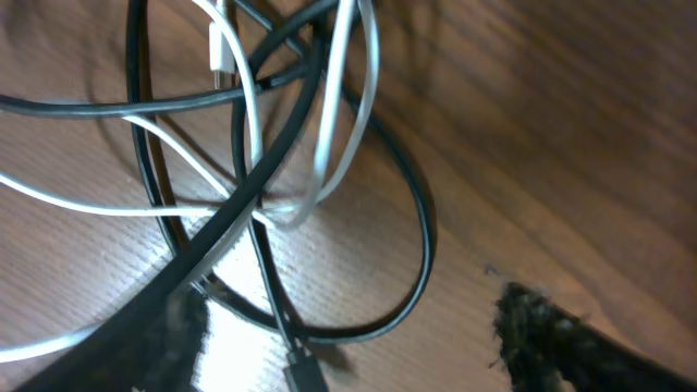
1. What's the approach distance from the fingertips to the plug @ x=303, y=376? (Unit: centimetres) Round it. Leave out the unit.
4
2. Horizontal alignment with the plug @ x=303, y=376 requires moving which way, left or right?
left
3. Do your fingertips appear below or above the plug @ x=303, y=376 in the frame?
above
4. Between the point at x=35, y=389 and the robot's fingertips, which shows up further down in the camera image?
the point at x=35, y=389
